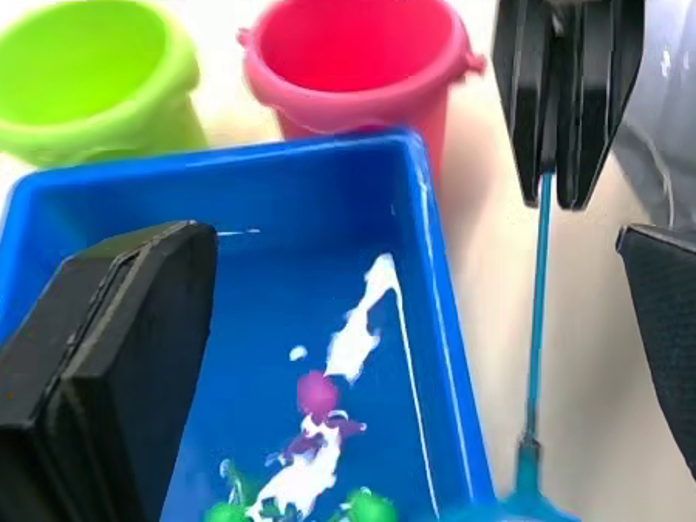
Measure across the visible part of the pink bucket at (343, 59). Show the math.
Physical span ≈ 11.0 cm
Edges: (241, 29), (449, 91)
Span in pixels = √((449 − 241)² + (91 − 29)²) = 217 px
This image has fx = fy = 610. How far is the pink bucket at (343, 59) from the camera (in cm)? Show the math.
Depth = focal length × physical span ÷ span in pixels = 610 × 11.0 ÷ 217 = 30.9 cm
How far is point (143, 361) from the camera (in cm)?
6.6
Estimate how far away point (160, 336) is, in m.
0.070
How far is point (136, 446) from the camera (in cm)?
6.5
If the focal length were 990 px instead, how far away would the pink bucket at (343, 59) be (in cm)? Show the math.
Depth = focal length × physical span ÷ span in pixels = 990 × 11.0 ÷ 217 = 50.2 cm
